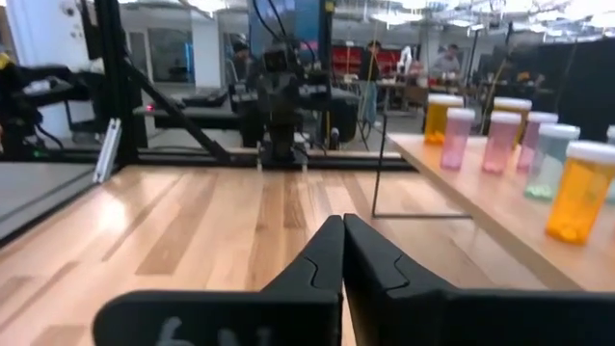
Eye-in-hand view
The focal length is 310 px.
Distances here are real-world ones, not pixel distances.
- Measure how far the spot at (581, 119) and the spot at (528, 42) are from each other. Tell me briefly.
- Estimated: 133 cm.
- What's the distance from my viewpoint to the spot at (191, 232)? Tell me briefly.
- Close to 47 cm.
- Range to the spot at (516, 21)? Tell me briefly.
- Around 429 cm.
